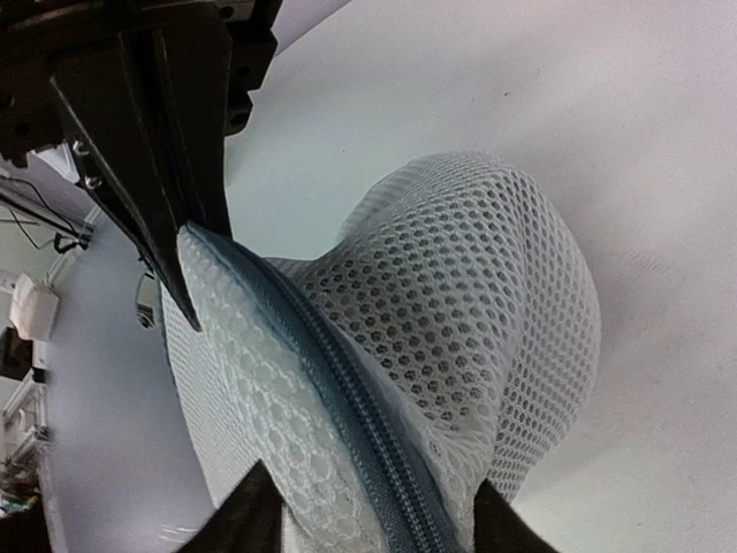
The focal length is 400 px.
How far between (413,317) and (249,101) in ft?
0.371

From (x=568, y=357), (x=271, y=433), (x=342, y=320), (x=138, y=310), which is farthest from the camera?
(x=138, y=310)

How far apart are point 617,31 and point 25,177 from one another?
0.842 meters

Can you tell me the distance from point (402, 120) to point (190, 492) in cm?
42.2

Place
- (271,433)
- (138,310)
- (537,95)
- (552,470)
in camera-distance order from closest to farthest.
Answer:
1. (271,433)
2. (552,470)
3. (537,95)
4. (138,310)

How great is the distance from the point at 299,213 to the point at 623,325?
300 millimetres

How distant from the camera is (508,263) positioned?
102mm

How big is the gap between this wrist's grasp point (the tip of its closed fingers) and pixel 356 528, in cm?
4.3

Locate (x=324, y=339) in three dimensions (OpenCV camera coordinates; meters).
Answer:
(-0.006, 0.010, 0.063)

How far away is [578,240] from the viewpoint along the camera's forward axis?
251 millimetres

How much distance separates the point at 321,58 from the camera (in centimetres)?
46.9

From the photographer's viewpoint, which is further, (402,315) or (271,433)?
(402,315)

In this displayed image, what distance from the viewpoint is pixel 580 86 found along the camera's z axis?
284 mm

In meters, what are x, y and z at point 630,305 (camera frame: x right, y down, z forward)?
(0.178, 0.019, 0.220)

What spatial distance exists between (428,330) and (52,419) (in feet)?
2.436

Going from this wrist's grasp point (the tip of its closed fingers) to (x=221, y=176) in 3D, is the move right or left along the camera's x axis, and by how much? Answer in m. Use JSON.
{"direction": "left", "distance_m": 0.036}

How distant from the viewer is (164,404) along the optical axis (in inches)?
15.10

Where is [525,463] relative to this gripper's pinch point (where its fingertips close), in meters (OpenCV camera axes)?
(0.059, 0.016, 0.029)

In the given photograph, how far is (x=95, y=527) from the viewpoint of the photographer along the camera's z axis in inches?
15.30

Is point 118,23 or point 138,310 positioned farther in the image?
point 138,310

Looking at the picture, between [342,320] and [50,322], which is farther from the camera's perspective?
[50,322]

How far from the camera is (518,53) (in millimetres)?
326

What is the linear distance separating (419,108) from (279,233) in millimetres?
186

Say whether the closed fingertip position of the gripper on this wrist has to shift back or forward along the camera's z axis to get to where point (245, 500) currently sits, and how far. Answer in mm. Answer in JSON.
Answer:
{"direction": "back", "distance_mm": 35}

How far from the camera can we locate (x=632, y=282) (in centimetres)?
22.3

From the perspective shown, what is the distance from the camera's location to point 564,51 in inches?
11.92

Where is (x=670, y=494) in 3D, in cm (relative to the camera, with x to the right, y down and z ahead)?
(19.2, 13.4, 16.7)
